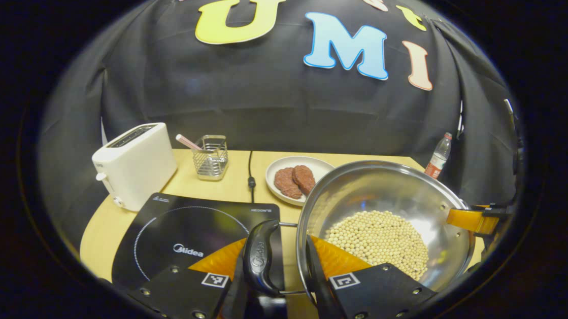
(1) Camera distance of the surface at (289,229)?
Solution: 298 mm
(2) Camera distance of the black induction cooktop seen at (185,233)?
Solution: 202 mm
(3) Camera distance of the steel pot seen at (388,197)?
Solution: 218 mm
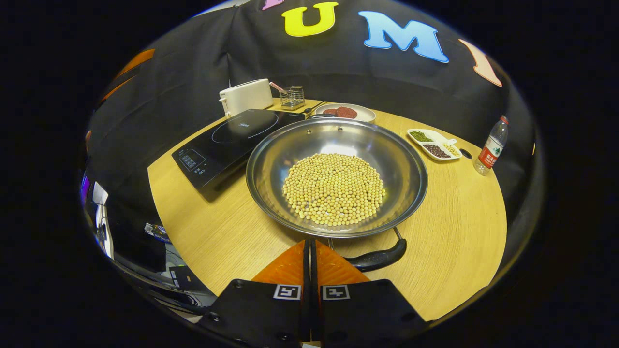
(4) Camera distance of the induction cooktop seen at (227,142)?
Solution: 309 mm
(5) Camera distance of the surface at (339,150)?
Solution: 303 mm
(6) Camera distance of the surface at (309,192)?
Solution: 239 mm
